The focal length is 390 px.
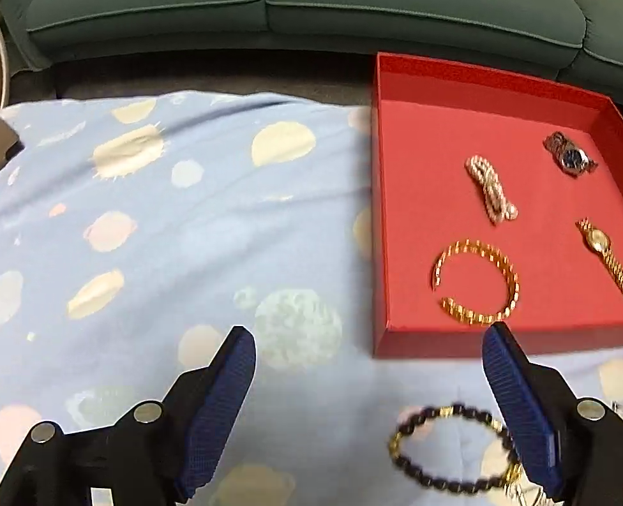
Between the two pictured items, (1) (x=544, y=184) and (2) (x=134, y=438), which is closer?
(2) (x=134, y=438)

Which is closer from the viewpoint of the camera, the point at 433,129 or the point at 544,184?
the point at 544,184

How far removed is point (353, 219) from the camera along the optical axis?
0.262m

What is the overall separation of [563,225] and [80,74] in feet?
4.765

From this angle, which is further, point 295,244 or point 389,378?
point 295,244

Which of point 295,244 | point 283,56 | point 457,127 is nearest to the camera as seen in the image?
point 295,244

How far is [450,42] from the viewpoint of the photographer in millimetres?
695

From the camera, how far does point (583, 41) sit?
621 mm

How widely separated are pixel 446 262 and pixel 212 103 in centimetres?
24.3

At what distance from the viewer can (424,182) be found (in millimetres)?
280

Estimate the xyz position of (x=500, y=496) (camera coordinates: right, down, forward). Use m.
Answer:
(0.093, 0.132, 0.163)

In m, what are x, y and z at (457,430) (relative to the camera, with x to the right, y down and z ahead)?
(0.074, 0.096, 0.186)

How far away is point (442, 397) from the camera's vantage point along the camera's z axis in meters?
0.196

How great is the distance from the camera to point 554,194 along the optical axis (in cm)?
27.6

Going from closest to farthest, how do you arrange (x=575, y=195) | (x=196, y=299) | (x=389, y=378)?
(x=389, y=378)
(x=196, y=299)
(x=575, y=195)

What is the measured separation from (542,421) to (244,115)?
320 millimetres

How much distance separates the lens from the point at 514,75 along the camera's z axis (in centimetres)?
28.9

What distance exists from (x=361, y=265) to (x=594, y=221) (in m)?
0.199

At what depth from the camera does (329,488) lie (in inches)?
6.83

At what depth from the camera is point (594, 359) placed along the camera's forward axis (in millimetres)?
198

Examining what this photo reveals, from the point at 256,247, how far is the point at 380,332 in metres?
0.104

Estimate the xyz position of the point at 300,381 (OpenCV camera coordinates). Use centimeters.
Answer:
(-0.7, 6.9, 20.6)

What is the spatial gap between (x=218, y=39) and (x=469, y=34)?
55.4cm
